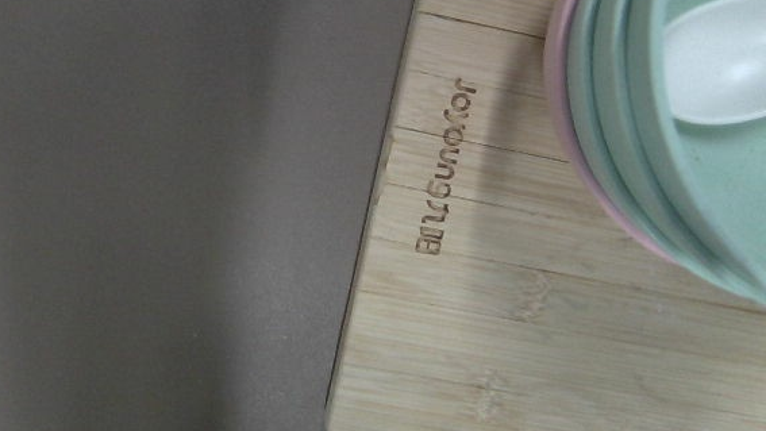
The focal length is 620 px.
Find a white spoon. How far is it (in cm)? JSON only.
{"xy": [716, 42], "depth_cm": 17.9}
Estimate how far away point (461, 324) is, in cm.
25.3
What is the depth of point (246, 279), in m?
0.26
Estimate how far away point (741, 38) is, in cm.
17.9
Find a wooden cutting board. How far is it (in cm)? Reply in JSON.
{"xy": [512, 327], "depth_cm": 25.4}
